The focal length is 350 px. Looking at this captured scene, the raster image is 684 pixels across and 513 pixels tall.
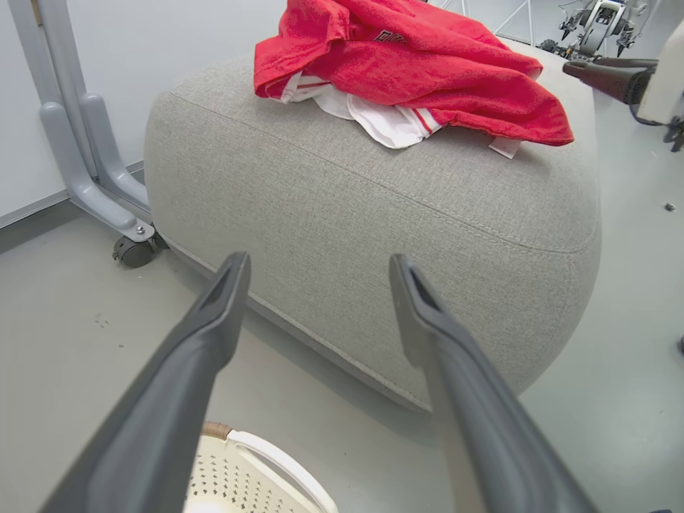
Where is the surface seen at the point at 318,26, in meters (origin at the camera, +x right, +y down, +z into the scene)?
(-0.021, -0.212, 0.311)

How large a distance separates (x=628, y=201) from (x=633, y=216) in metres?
0.10

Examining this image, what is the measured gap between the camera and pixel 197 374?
6.8 cm

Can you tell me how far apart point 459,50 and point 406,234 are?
17.1 cm

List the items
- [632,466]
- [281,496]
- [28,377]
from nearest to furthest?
[281,496]
[28,377]
[632,466]

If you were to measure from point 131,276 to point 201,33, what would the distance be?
52.7 centimetres

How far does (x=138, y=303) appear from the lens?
0.54 meters

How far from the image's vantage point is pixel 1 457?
0.36 metres

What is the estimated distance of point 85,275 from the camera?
1.822ft

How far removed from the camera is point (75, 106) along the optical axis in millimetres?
541

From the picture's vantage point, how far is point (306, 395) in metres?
0.50

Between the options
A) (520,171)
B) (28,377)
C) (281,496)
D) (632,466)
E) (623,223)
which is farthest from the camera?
(623,223)

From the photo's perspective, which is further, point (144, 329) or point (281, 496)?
point (144, 329)

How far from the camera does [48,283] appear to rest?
0.53m

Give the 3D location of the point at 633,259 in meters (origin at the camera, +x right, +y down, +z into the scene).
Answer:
(0.708, 0.007, 0.894)

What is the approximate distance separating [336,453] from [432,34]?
48.1 cm

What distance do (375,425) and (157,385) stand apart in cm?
48.3

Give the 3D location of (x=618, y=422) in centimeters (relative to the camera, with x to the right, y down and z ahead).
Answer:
(42.4, 25.5, 56.2)

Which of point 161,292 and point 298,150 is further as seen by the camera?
point 161,292

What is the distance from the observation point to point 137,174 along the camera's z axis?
2.316 ft

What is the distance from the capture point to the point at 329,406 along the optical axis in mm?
495

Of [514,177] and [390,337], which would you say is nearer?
[514,177]

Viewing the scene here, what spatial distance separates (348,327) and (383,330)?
4.4cm
